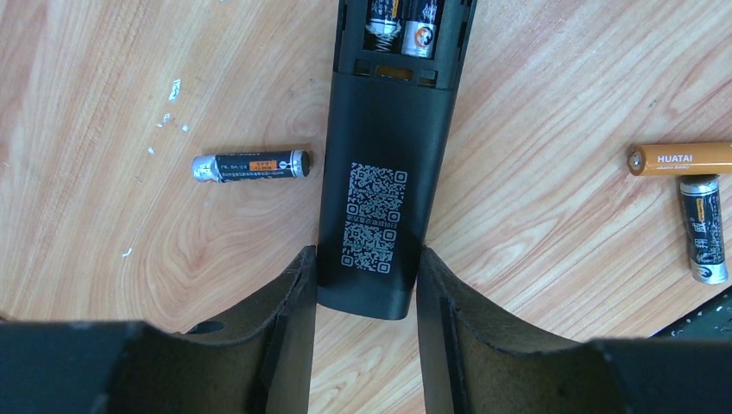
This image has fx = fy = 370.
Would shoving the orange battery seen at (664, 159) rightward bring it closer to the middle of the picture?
No.

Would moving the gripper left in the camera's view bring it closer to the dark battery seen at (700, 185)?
No.

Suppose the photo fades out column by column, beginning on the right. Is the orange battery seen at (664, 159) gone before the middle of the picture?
Yes.

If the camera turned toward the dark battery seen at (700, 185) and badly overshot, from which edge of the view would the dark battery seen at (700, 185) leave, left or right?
Left.

